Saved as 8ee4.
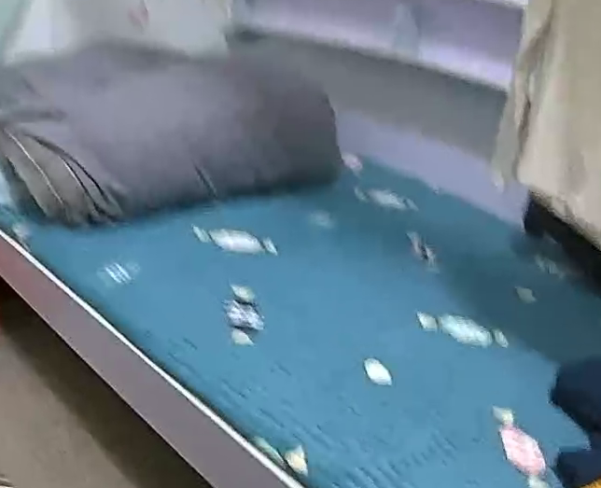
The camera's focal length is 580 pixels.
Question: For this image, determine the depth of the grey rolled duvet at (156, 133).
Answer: 1.24 metres

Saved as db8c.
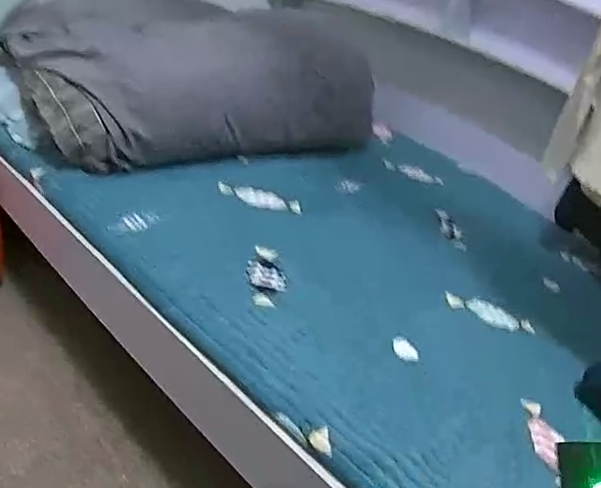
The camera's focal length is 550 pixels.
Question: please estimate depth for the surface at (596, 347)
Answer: 0.96 metres

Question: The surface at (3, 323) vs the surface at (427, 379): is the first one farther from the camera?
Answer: yes

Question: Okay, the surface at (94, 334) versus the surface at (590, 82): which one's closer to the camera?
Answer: the surface at (590, 82)

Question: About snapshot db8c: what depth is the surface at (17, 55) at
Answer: 1.19 metres

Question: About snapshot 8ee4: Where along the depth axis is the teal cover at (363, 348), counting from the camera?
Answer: 0.93 metres

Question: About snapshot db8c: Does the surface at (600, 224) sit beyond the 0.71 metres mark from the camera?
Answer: yes

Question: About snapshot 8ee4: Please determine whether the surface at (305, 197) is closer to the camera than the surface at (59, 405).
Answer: no

